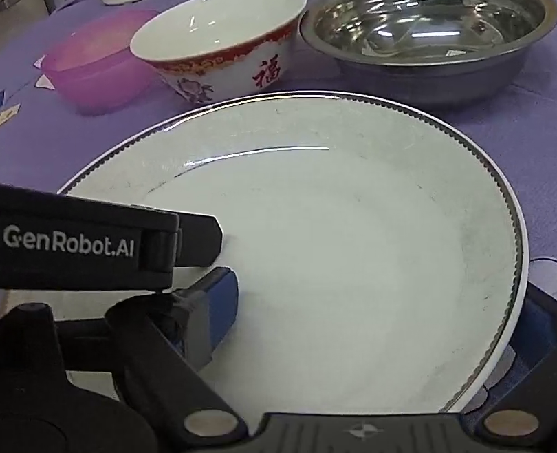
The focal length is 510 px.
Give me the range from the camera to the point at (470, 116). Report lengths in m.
About 0.246 meters.
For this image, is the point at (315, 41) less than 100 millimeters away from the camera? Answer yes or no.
No.
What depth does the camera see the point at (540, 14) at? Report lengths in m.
About 0.231 meters.
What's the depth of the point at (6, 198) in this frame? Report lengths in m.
About 0.079 meters.
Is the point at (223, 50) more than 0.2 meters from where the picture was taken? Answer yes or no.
Yes.
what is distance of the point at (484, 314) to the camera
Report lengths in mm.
About 115 millimeters.
